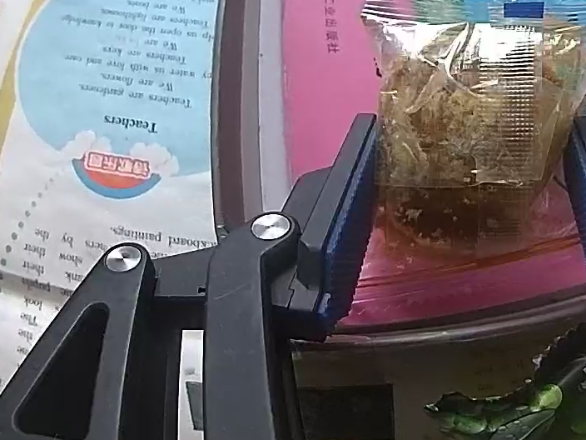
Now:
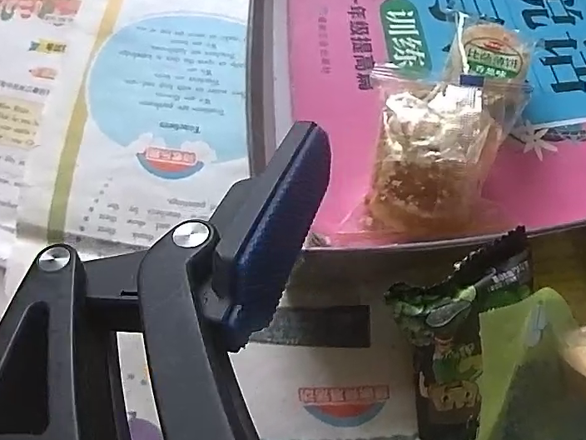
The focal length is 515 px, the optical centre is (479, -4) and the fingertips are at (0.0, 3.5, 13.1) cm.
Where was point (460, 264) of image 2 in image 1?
[542, 358]
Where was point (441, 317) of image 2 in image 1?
[513, 435]
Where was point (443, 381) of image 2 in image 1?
out of view
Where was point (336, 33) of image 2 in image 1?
out of view
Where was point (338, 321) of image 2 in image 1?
[351, 407]
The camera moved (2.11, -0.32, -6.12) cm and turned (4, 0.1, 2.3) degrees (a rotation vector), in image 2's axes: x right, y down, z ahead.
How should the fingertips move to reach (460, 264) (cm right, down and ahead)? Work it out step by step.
Match in image 1: (542, 358)
Lens distortion: too large to triangulate
Depth ≈ 14.0 cm
Right of the camera ≈ -0.6 cm
Down from the camera ≈ 8.1 cm
From the fingertips = (right, down, depth) - fingertips = (-0.6, 8.1, 14.0) - (0.0, 3.5, 13.1) = (-0.6, 4.6, 0.9) cm
Between the fingers? no
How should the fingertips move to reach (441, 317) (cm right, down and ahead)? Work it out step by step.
Match in image 1: (513, 435)
Lens distortion: too large to triangulate
Depth ≈ 12.8 cm
Right of the camera ≈ -1.1 cm
Down from the camera ≈ 9.3 cm
From the fingertips = (right, down, depth) - fingertips = (-1.1, 9.3, 12.8) - (0.0, 3.5, 13.1) = (-1.1, 5.8, -0.3) cm
Between the fingers? no
